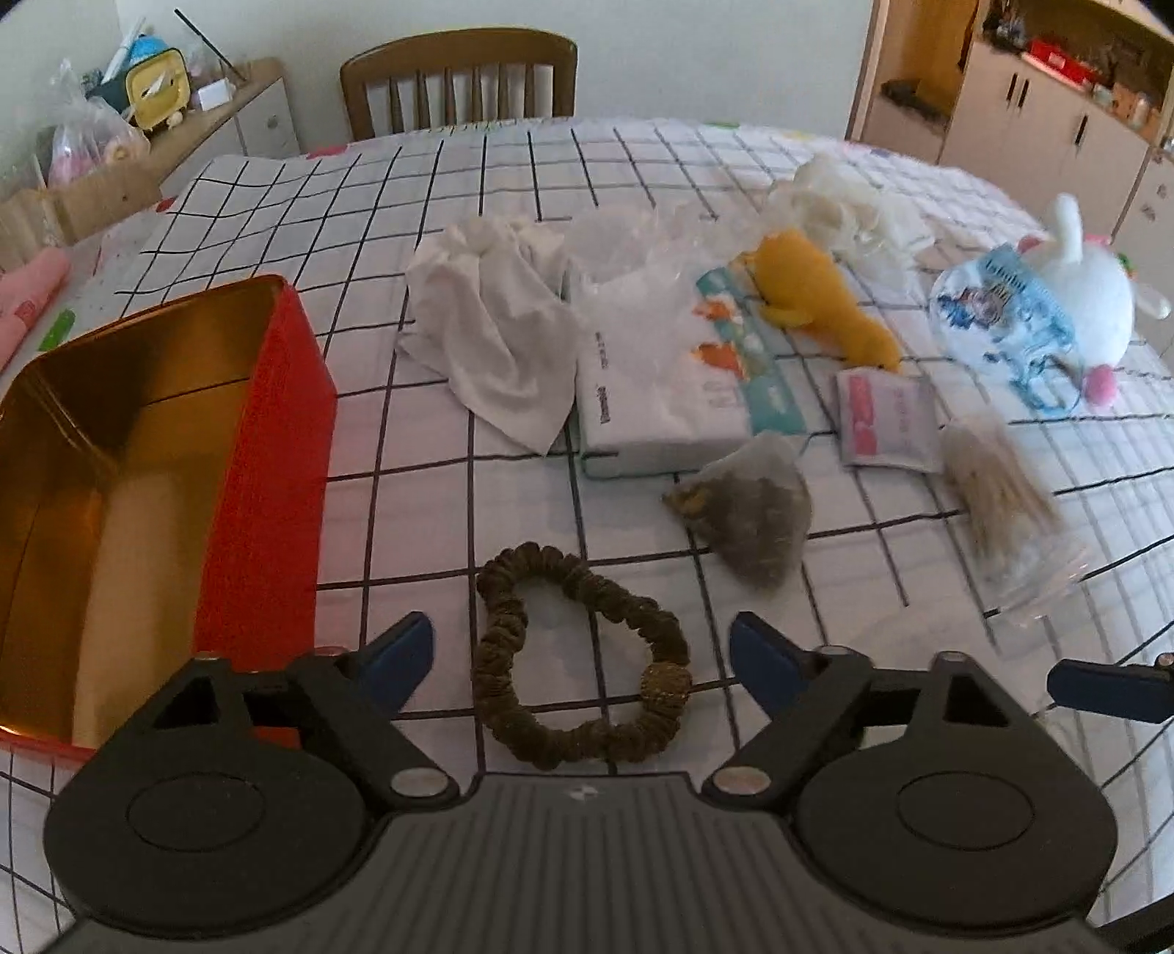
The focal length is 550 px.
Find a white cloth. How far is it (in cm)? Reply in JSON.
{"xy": [495, 326], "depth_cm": 23.3}
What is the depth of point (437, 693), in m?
0.158
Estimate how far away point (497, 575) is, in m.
0.170
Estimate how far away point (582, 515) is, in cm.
19.5
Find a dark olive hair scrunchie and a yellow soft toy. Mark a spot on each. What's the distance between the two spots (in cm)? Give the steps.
Dark olive hair scrunchie: pixel (666, 684), depth ≈ 15.1 cm
Yellow soft toy: pixel (797, 276), depth ≈ 24.7 cm
Gap across the image ≈ 18.4 cm
Depth gap = 24.7 - 15.1 = 9.6 cm
Distance = sqrt(gap across the image^2 + depth gap^2) = sqrt(18.4^2 + 9.6^2) = 20.8 cm
